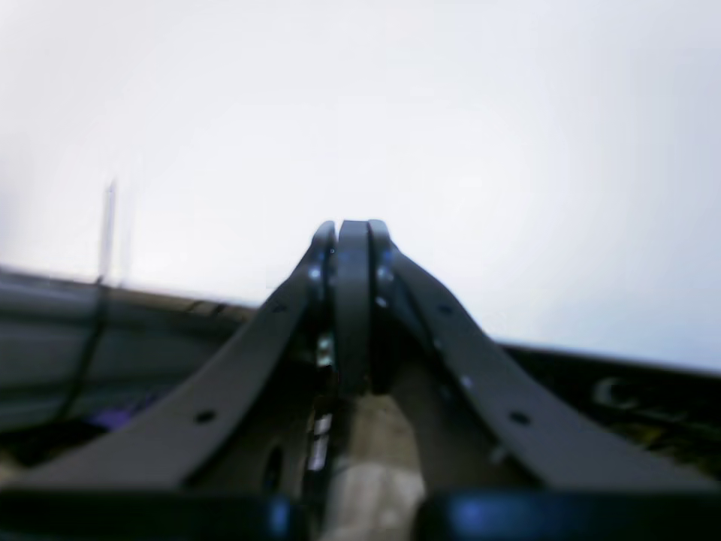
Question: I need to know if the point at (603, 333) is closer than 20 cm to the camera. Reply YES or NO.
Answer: YES.

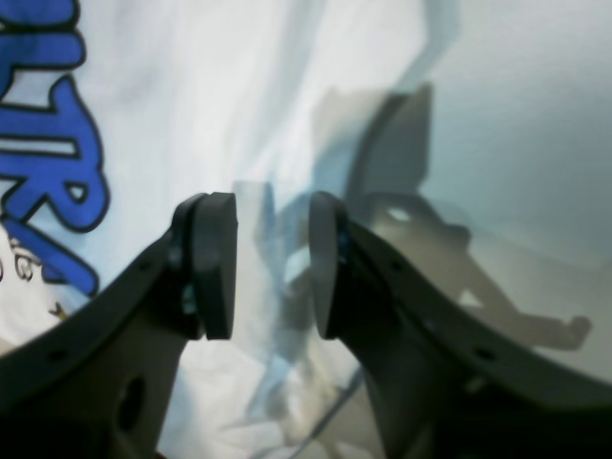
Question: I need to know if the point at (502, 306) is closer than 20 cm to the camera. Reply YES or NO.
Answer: YES.

